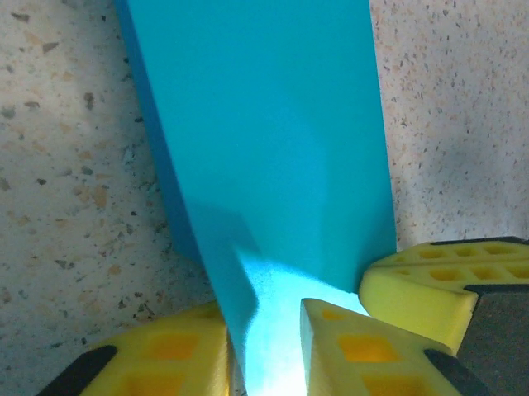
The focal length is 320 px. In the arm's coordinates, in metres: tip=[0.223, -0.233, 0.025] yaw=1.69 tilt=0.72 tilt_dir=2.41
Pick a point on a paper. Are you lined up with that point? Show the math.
Paper: at (264, 124)
Going straight down, the gripper lands at: (259, 310)
Gap right in the image ≈ 0.003 m
Gap up in the image ≈ 0.056 m
Image right, in the arm's axes = (cos(yaw), sin(yaw)) = (cos(1.69), sin(1.69)) = (-0.119, 0.993)
Image up, in the arm's axes = (-sin(yaw), cos(yaw)) = (-0.993, -0.119)
Move = gap right * image right + gap up * image up = 0.003 * (-0.119, 0.993) + 0.056 * (-0.993, -0.119) = (-0.056, -0.004) m
New position = tip + move = (0.223, -0.233) + (-0.056, -0.004) = (0.167, -0.237) m
Length of the move = sqrt((-0.056)^2 + (-0.004)^2) = 0.056 m
Lined up (within 0.02 m)? 0.056 >= 0.02, so no
